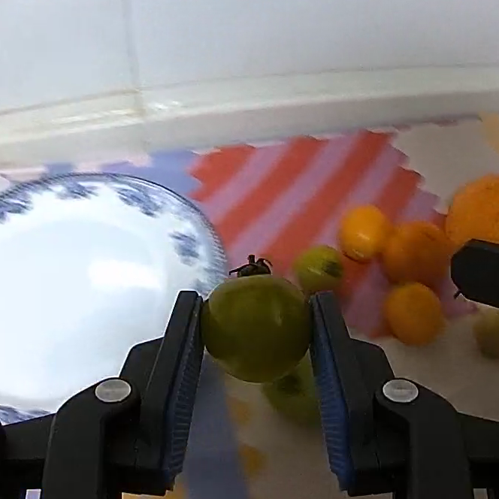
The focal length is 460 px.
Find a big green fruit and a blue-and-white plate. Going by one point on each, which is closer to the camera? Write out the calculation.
Big green fruit: pixel (254, 319), depth ≈ 10.7 cm
Blue-and-white plate: pixel (28, 302), depth ≈ 25.9 cm
Depths: 10.7 < 25.9
Closer to the camera: big green fruit
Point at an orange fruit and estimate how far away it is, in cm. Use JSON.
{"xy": [412, 313], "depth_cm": 23.0}
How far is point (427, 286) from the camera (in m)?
0.259
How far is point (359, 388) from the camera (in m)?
0.082
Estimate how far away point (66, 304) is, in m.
0.260
